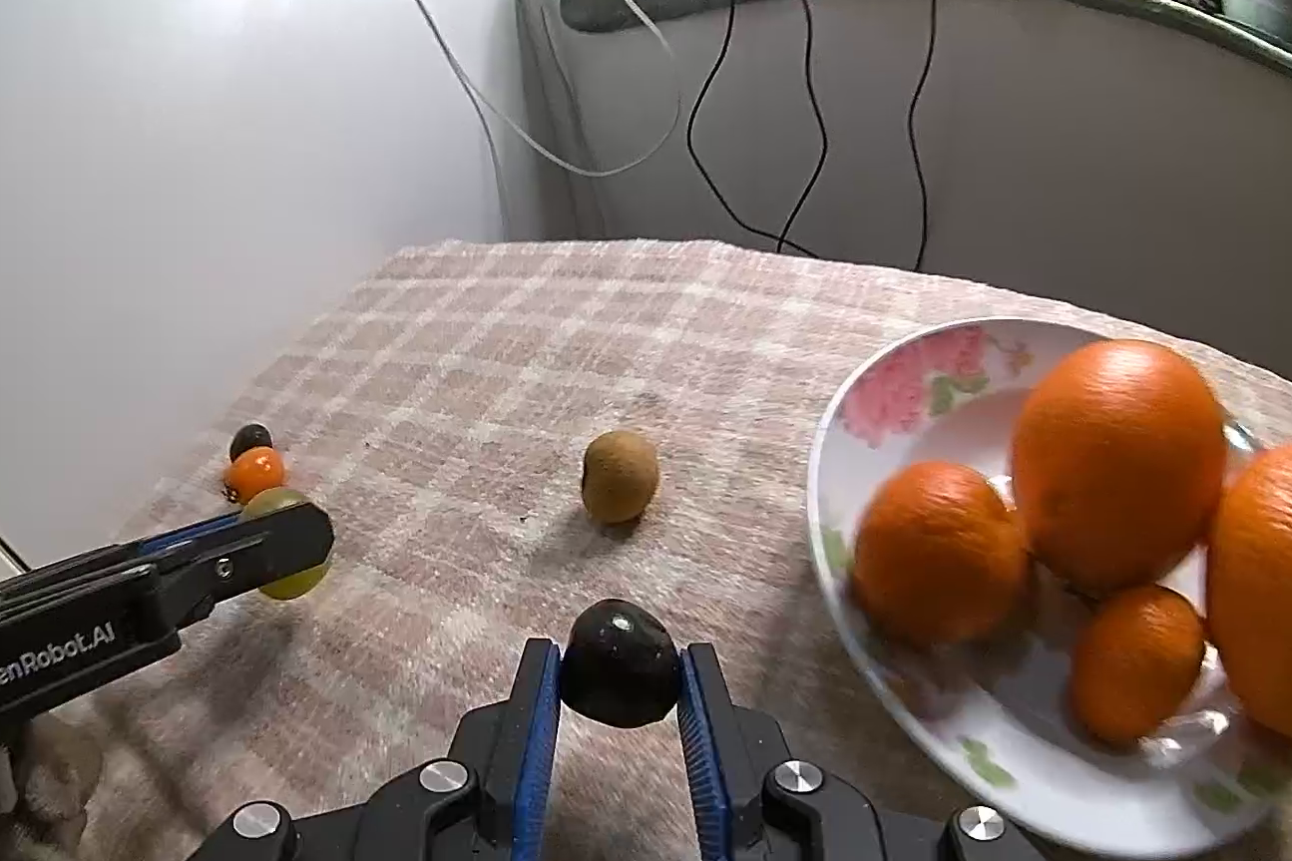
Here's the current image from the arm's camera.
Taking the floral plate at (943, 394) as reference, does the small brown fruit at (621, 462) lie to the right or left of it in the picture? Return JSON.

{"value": "left"}

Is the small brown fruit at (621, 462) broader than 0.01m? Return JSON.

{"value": true}

